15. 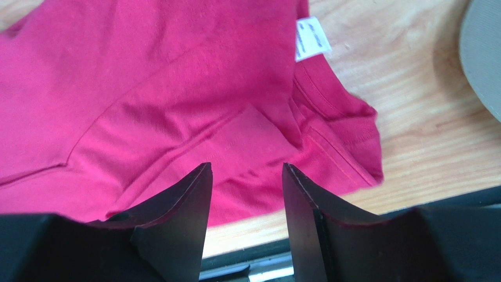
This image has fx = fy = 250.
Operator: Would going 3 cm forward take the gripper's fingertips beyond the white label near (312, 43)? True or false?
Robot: false
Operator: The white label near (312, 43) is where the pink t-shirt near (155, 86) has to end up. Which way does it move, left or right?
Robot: right
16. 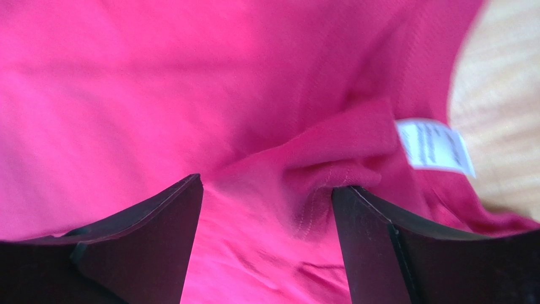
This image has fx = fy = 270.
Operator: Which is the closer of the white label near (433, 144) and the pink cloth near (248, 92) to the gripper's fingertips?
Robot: pink cloth
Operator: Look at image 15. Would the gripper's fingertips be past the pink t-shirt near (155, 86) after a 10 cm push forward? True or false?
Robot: true
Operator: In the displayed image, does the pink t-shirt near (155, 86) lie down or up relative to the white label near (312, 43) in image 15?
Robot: down
